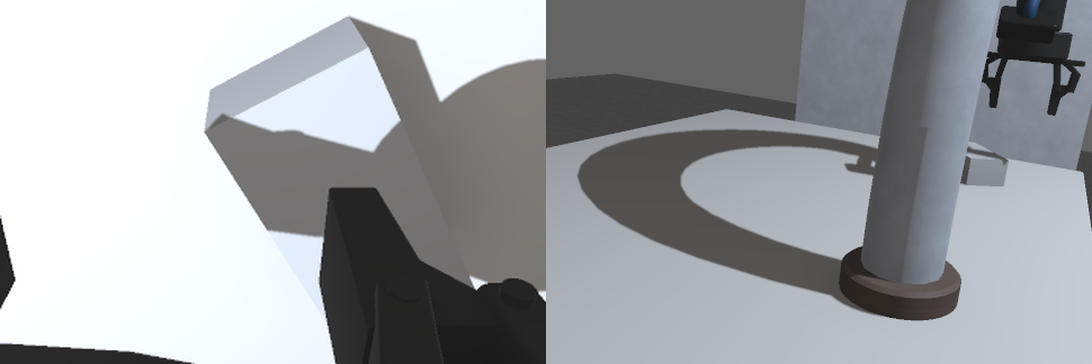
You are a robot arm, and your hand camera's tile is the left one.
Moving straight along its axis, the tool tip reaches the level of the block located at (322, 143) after 7 centimetres.
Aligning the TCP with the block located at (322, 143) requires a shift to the right.
